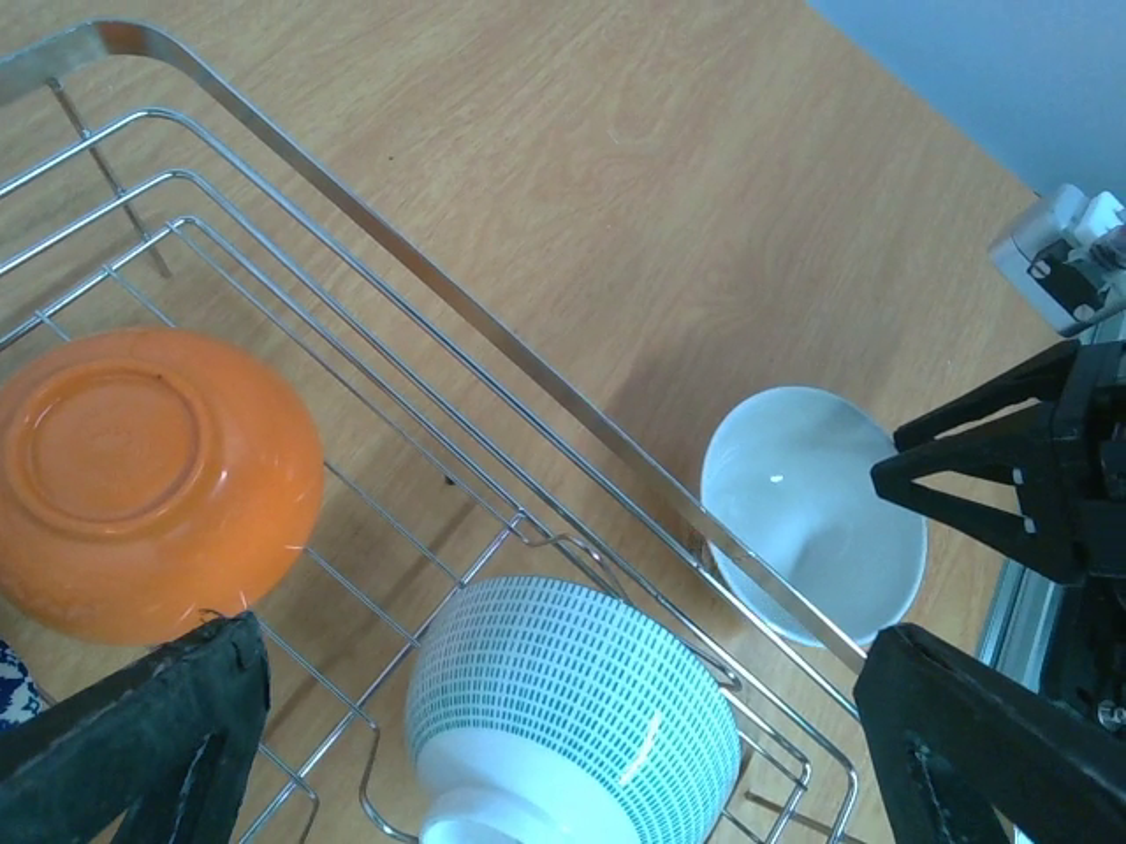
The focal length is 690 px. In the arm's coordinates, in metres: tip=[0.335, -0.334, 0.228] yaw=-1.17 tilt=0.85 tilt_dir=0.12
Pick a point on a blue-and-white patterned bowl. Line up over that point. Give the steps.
Blue-and-white patterned bowl: at (569, 725)
Going straight down, the gripper lands at: (445, 663)
Gap right in the image ≈ 0.031 m
Gap up in the image ≈ -0.015 m
Image right, in the arm's axes = (cos(yaw), sin(yaw)) = (cos(-1.17), sin(-1.17)) = (0.390, -0.921)
Image up, in the arm's axes = (-sin(yaw), cos(yaw)) = (0.921, 0.390)
Move = gap right × image right + gap up × image up = 0.031 × (0.390, -0.921) + (-0.015) × (0.921, 0.390) = (-0.002, -0.034) m
Goal = tip + move = (0.335, -0.334) + (-0.002, -0.034) = (0.333, -0.368) m
Length of the move = √((-0.002)² + (-0.034)²) = 0.034 m
Lined up already (within 0.02 m)? 0.034 ≥ 0.02, so no
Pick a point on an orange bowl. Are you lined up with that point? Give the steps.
Orange bowl: at (162, 475)
Going straight down, the gripper lands at: (445, 663)
Gap right in the image ≈ -0.088 m
Gap up in the image ≈ 0.052 m
Image right, in the arm's axes = (cos(yaw), sin(yaw)) = (cos(-1.17), sin(-1.17)) = (0.390, -0.921)
Image up, in the arm's axes = (-sin(yaw), cos(yaw)) = (0.921, 0.390)
Move = gap right × image right + gap up × image up = -0.088 × (0.390, -0.921) + 0.052 × (0.921, 0.390) = (0.014, 0.101) m
Goal = tip + move = (0.335, -0.334) + (0.014, 0.101) = (0.349, -0.233) m
Length of the move = √(0.014² + 0.101²) = 0.102 m
Lined up (within 0.02 m)? 0.102 ≥ 0.02, so no
